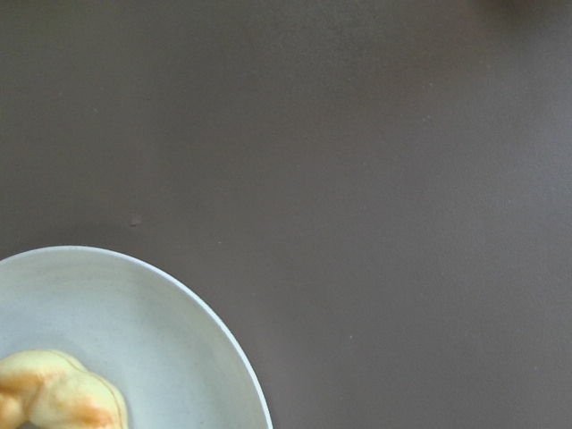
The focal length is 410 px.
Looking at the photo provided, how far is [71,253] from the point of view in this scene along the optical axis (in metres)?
0.203

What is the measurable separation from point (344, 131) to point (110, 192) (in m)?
0.131

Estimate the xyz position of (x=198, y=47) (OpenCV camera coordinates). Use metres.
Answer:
(-0.048, -0.089, 0.223)

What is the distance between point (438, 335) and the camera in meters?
0.196

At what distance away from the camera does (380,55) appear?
0.208 m

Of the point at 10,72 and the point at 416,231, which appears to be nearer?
the point at 416,231

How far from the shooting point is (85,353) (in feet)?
0.698

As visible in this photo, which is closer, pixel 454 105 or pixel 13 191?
pixel 454 105

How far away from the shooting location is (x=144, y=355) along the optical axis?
20.8cm

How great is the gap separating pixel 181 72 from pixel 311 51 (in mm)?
71

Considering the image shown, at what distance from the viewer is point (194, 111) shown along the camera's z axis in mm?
222

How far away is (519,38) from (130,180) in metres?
0.210

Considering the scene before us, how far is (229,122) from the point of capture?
21.8 cm

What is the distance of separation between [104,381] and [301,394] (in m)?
0.098

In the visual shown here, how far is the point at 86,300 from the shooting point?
211 mm

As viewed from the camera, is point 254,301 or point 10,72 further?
point 10,72

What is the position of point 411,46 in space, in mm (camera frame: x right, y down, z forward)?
(62, -83, 205)

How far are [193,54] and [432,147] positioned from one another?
0.442ft

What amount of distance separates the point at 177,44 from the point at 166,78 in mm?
19

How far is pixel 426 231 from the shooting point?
0.199 metres

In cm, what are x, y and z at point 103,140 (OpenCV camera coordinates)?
(-10.2, -4.0, 22.9)
